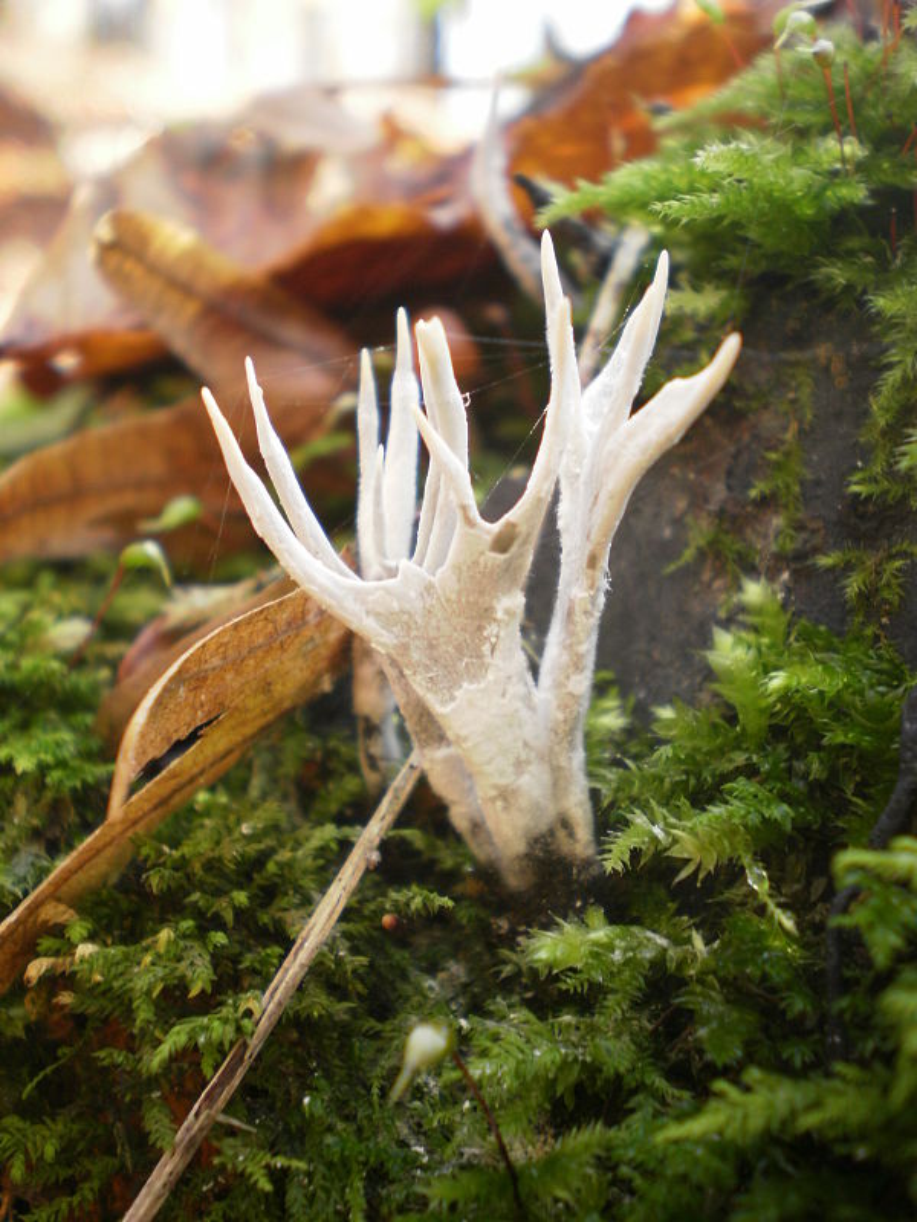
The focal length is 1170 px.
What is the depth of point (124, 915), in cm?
8.0
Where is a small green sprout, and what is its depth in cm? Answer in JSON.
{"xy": [422, 1054], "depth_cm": 5.9}
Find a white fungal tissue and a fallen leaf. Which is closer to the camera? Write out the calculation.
White fungal tissue: at (483, 568), depth ≈ 7.4 cm
Fallen leaf: at (214, 307), depth ≈ 12.3 cm
Compare the depths: 7.4 < 12.3
Closer: white fungal tissue
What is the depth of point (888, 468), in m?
0.083
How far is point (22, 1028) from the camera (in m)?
0.076
